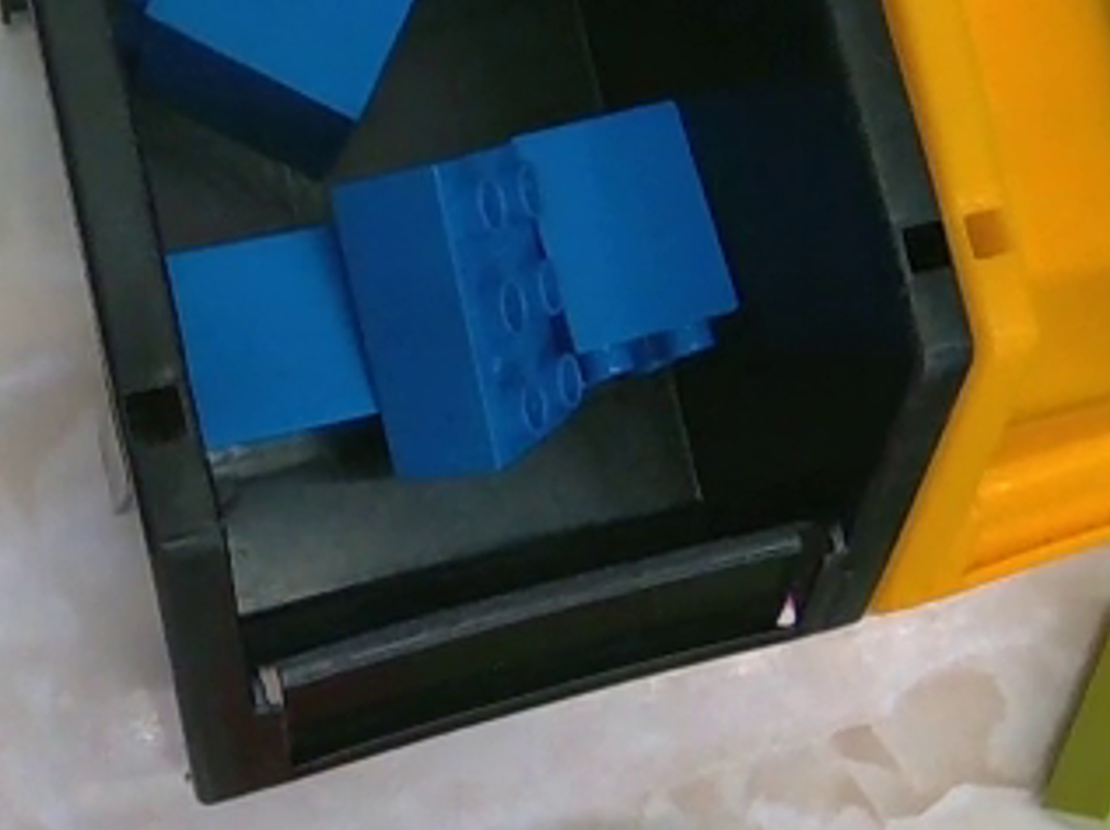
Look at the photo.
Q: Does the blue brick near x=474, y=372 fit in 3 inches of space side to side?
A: yes
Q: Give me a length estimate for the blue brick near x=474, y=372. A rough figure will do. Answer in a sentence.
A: The estimated length of the blue brick near x=474, y=372 is 2 inches.
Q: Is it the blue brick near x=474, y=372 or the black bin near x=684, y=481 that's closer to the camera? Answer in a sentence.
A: Of the blue brick near x=474, y=372 and the black bin near x=684, y=481, the camera is closer to the blue brick.
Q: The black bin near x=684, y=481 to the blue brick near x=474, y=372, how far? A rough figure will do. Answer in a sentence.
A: Measured point to point, the black bin near x=684, y=481 and the blue brick near x=474, y=372 are 3 inches apart.
